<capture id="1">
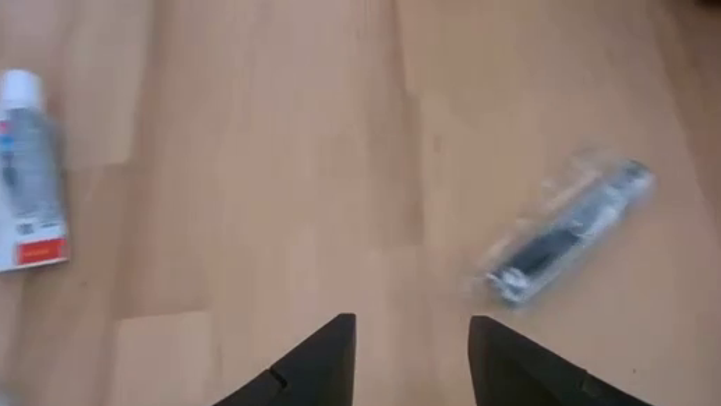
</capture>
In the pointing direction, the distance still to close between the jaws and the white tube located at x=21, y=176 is 111 mm.
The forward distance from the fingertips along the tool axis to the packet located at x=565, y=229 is 66 mm.
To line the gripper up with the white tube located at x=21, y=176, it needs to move 176 mm to the left.
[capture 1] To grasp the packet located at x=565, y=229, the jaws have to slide right.
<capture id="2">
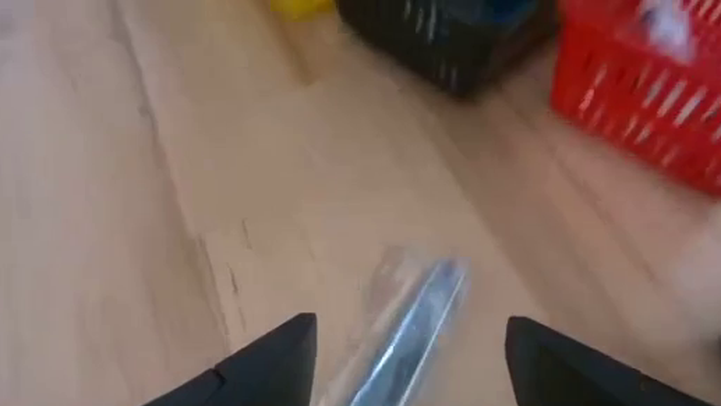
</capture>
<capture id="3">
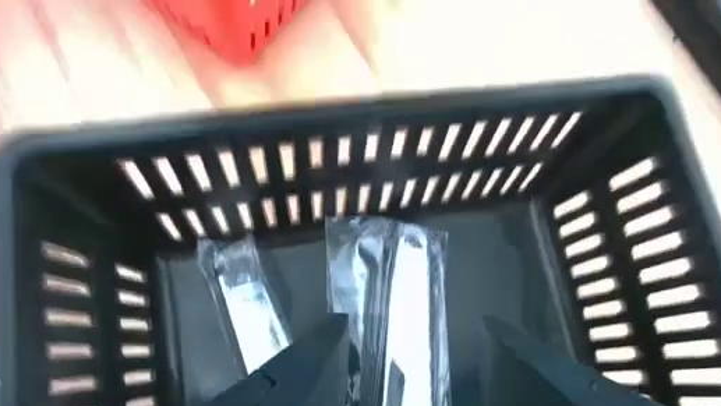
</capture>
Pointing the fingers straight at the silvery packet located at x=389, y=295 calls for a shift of 7 mm to the left and 0 mm up.
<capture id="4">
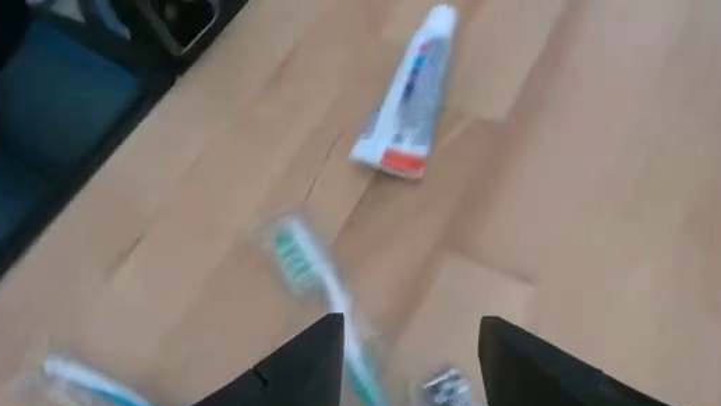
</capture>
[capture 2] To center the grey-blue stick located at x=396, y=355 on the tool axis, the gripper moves 5 mm to the left and 27 mm down.
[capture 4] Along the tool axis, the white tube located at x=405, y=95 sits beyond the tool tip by 149 mm.
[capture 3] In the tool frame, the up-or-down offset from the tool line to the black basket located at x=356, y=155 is 39 mm up.
